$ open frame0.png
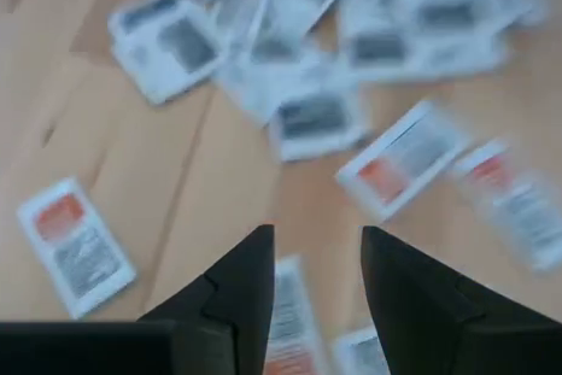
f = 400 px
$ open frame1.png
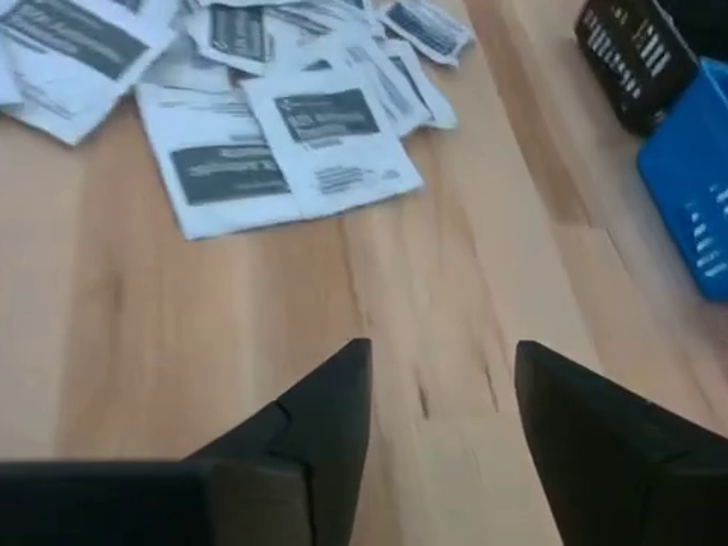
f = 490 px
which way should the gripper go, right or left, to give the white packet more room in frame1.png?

Right

